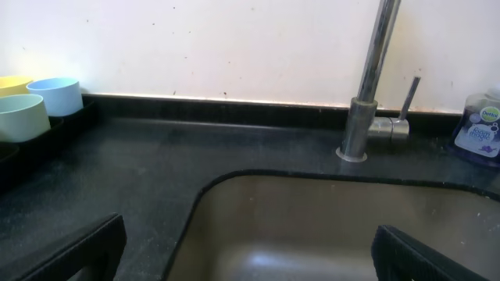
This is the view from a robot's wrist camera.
<question>does the gripper need to shift left to line up with the faucet at [367, 126]</question>
<answer>No</answer>
<question>The faucet at [367, 126] — how far ahead of the fingertips along the approach axis? In m, please. Leave out the unit.</question>
<answer>0.285</answer>
